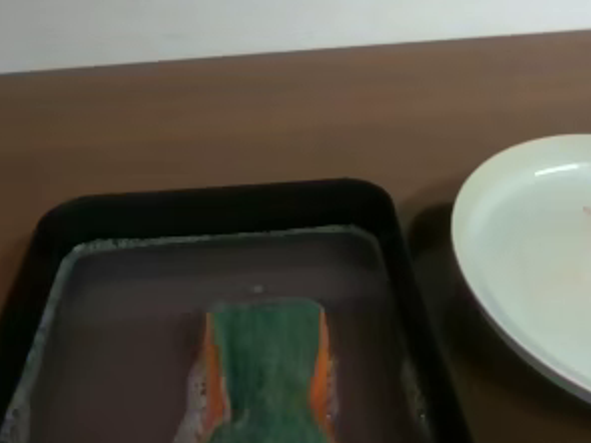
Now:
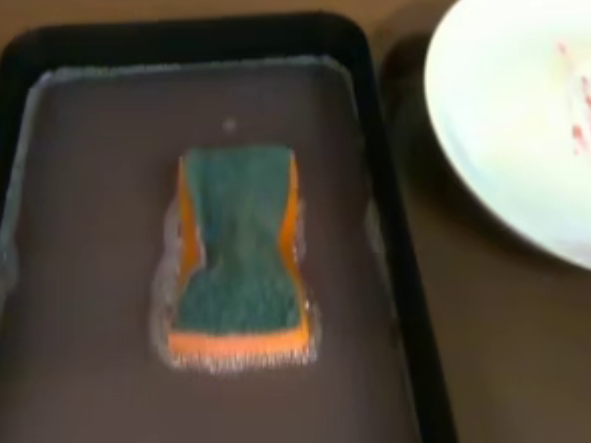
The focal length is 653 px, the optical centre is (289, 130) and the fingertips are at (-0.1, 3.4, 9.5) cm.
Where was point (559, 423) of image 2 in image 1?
out of view
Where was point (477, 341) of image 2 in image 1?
out of view
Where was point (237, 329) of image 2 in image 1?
out of view
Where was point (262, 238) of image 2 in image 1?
[291, 388]
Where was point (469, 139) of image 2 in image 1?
[505, 294]
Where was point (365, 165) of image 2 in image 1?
[398, 322]
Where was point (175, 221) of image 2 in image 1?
[199, 379]
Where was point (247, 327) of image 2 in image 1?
out of view
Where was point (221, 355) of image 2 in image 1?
out of view
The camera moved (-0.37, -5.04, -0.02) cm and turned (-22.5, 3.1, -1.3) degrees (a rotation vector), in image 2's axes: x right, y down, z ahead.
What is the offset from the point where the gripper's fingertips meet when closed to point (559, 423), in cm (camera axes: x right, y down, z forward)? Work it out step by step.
In image 1: out of view, so can't triangulate
Depth by eye ≈ 25.9 cm
Right of the camera ≈ 10.9 cm
Down from the camera ≈ 11.8 cm
Offset = (right, down, depth) - fingertips = (10.9, 11.8, 25.9) - (-0.1, 3.4, 9.5) = (11.0, 8.4, 16.4) cm
Between the fingers? no
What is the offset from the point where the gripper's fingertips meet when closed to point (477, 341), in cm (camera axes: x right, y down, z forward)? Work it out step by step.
In image 1: out of view, so can't triangulate
Depth by eye ≈ 27.9 cm
Right of the camera = (x - centre x) × depth / focal length = (477 - 289) × 27.9 / 653 = 8.0 cm
Down from the camera = (y - centre y) × depth / focal length = (341 - 130) × 27.9 / 653 = 9.0 cm
Offset = (right, down, depth) - fingertips = (8.0, 9.0, 27.9) - (-0.1, 3.4, 9.5) = (8.1, 5.6, 18.4) cm
Between the fingers? no
